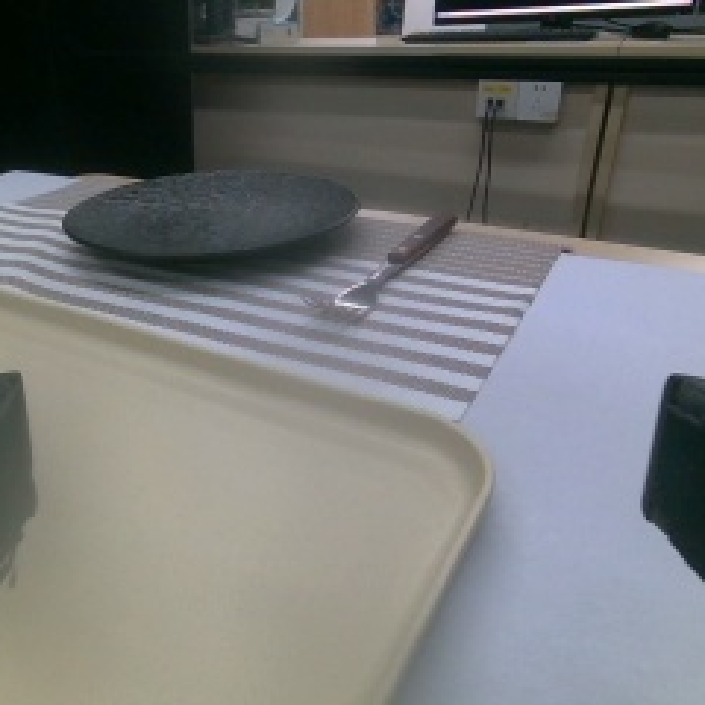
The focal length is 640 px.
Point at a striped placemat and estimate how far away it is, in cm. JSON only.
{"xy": [415, 356], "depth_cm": 29.5}
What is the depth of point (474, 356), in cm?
29.3
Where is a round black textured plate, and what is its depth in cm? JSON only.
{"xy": [212, 212], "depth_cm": 48.9}
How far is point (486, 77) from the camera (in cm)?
105.5
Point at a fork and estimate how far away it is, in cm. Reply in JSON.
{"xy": [351, 304], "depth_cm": 35.0}
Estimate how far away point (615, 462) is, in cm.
22.3
